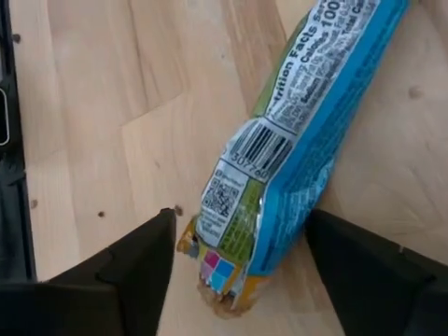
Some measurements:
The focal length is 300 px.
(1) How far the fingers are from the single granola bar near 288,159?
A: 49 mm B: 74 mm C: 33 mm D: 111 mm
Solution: C
